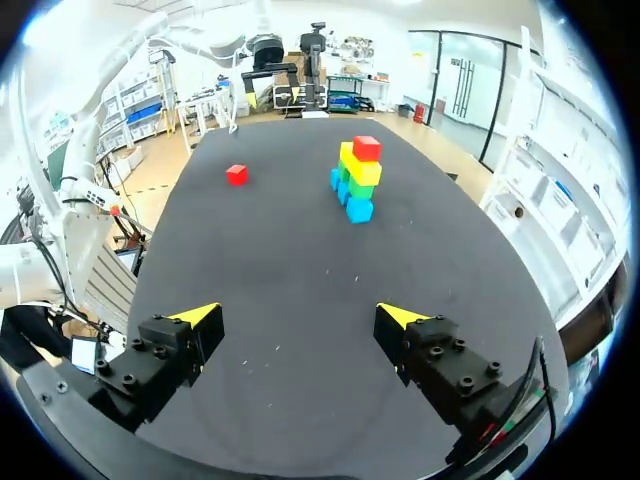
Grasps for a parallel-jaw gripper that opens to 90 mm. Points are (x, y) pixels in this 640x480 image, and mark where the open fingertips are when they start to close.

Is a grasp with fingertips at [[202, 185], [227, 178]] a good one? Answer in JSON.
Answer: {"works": false, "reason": "finger_hits_object"}

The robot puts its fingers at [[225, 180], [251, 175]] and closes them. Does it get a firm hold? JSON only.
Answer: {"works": true}

